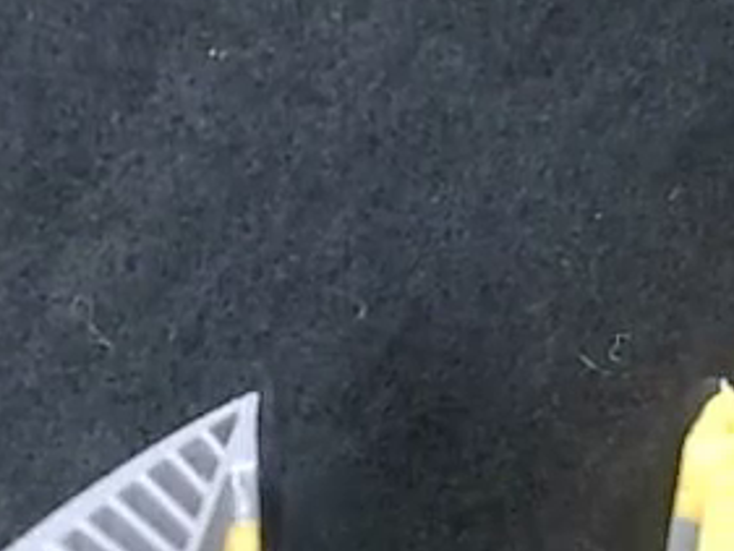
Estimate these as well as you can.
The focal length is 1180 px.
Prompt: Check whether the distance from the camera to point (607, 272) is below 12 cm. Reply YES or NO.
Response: NO.

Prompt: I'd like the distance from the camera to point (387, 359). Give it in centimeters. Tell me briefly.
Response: Looks like 14.9 cm.

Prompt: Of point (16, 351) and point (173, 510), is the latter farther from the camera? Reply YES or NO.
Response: NO.

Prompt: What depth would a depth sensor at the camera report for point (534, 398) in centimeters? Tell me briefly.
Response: Roughly 15.1 cm.

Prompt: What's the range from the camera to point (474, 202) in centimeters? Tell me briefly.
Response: Looks like 14.9 cm.

